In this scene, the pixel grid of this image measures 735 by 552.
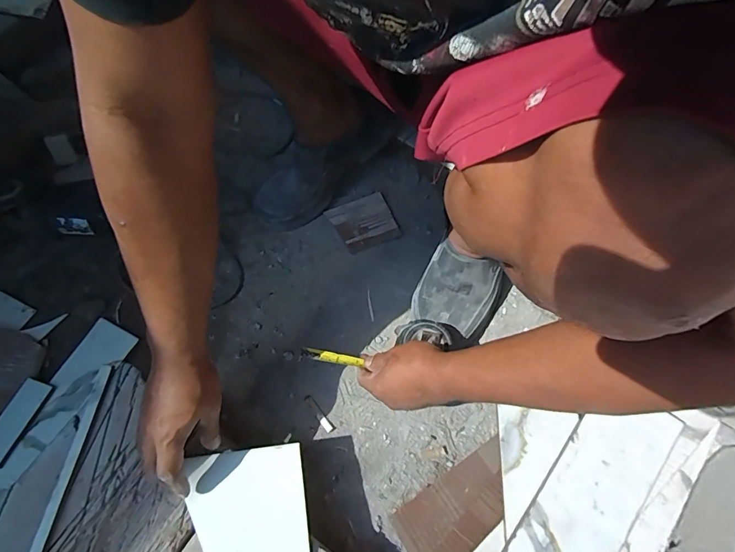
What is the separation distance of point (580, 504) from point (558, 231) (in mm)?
432

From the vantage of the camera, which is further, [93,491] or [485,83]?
[93,491]

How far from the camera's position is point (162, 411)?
392 millimetres

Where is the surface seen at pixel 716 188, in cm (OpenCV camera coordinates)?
(10.8, -2.7, 14.2)

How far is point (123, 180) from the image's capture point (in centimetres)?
28.2

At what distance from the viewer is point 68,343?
1.899ft

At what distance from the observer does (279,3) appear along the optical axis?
16.63 inches

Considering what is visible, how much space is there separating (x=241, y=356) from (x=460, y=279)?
0.333m

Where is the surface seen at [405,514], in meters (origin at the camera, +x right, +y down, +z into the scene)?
(0.045, 0.297, 0.522)

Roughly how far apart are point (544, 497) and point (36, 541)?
557 mm

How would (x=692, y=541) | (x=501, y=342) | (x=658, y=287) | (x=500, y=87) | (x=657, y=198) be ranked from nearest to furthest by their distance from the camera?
(x=657, y=198) < (x=658, y=287) < (x=500, y=87) < (x=501, y=342) < (x=692, y=541)

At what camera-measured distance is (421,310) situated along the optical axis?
595mm

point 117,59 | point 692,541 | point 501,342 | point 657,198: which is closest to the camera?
point 657,198

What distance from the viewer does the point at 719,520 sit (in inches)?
19.38

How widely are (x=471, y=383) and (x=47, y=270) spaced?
700mm

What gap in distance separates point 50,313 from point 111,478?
12.47 inches

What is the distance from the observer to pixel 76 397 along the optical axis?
0.543 metres

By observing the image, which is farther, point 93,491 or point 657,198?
point 93,491

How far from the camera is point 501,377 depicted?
14.68 inches

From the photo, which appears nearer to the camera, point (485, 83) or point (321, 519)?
point (485, 83)

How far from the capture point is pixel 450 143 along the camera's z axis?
25.3 cm

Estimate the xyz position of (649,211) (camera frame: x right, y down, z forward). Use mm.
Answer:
(94, -22, 152)

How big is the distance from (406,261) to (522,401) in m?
0.313
